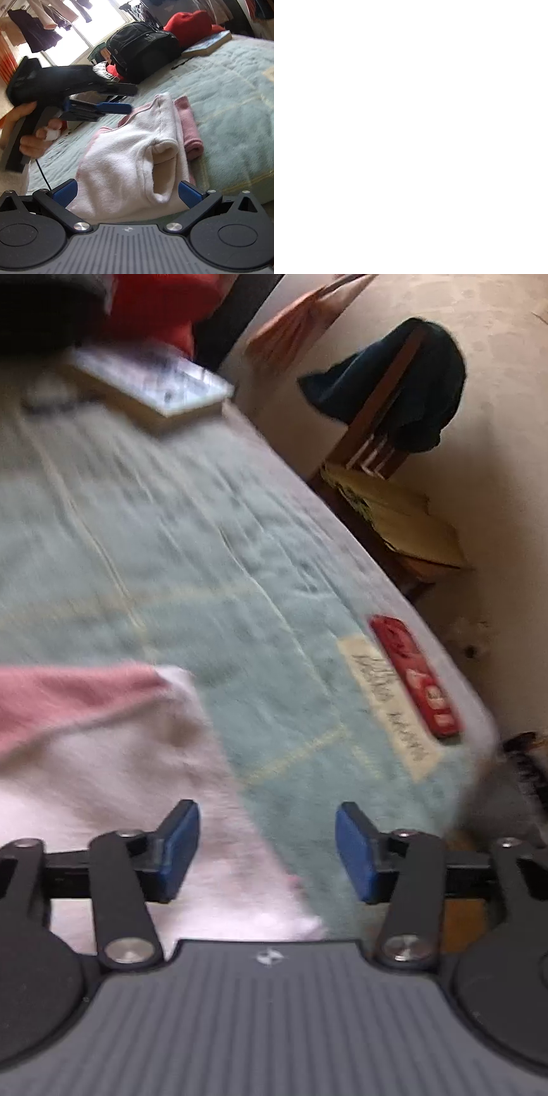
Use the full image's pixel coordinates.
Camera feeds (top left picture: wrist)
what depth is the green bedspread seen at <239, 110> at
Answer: ~23.1 centimeters.
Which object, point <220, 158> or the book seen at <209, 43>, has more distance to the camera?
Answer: The book seen at <209, 43>.
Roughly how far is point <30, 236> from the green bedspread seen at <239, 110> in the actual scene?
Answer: ~30.4 centimeters.
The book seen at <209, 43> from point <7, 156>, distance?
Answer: ~79.3 centimeters.
